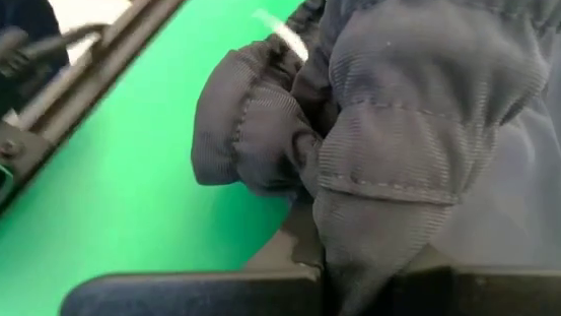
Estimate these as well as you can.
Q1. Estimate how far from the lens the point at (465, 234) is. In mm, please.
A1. around 150 millimeters

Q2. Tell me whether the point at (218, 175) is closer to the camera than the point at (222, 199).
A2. yep

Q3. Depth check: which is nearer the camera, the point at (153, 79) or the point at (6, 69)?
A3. the point at (6, 69)

